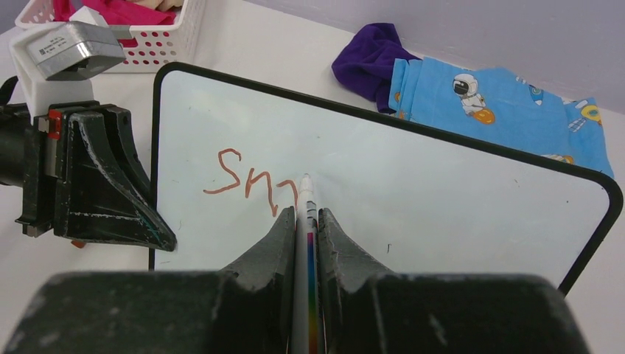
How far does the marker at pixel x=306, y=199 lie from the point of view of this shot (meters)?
0.155m, roughly.
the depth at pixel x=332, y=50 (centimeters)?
Somewhere near 54.3cm.
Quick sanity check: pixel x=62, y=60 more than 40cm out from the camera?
no
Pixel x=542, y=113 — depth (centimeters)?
43.1cm, roughly.
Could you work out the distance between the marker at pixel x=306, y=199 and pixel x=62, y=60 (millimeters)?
About 206mm apart.
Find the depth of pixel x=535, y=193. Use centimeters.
It's 17.0cm away.
